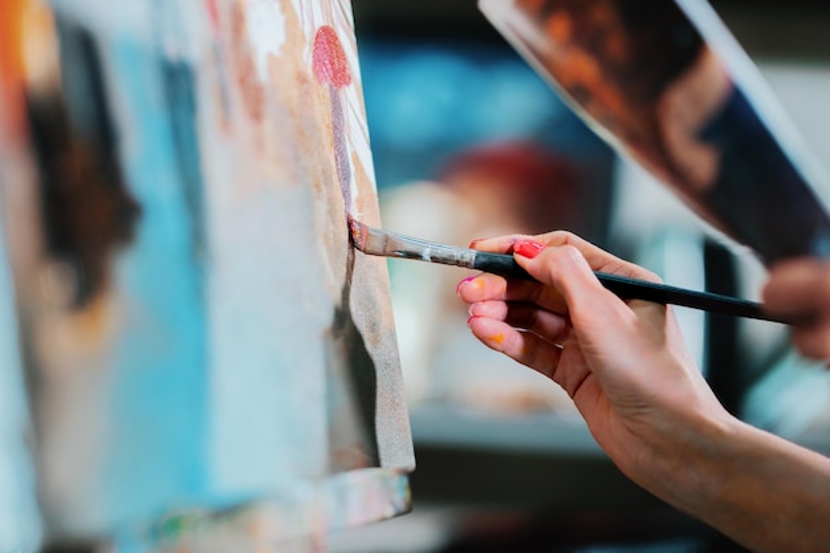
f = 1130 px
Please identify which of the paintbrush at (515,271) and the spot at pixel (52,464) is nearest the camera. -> It looks like the spot at pixel (52,464) is nearer.
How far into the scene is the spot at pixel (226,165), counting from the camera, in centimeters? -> I'd estimate 51.7 cm.
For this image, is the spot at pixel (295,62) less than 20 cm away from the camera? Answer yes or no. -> no
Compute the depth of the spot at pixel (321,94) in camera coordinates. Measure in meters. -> Estimated at 0.570 m.
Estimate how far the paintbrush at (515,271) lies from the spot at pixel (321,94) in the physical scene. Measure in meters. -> Straight line: 0.135 m.
